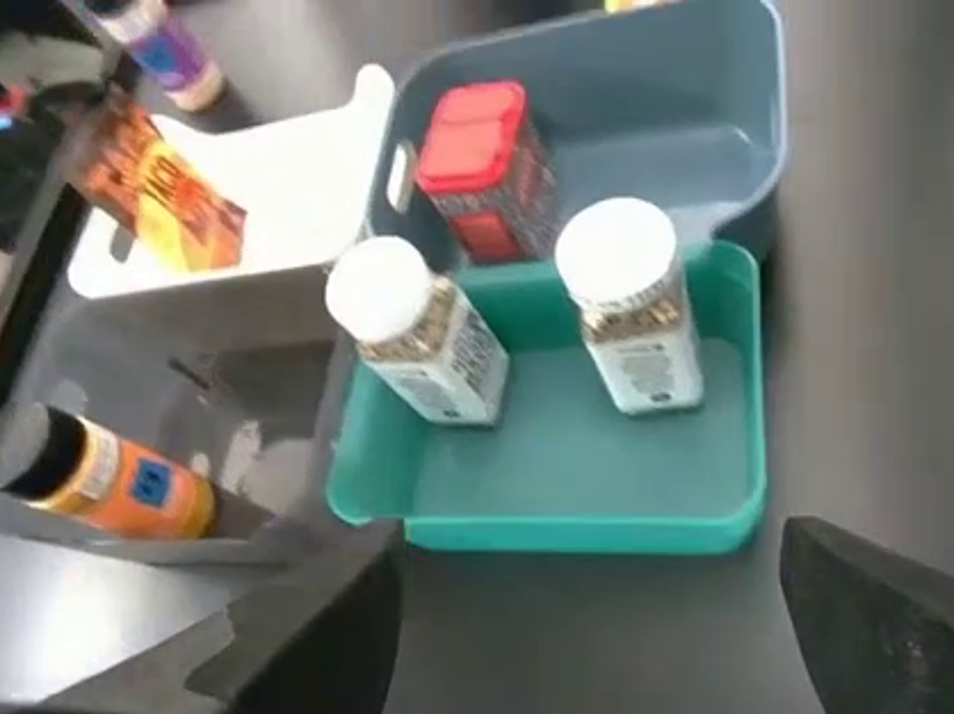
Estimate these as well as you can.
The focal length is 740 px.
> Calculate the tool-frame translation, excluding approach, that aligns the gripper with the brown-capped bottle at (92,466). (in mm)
left: 219, then down: 86
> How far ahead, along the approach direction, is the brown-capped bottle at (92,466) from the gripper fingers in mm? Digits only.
224
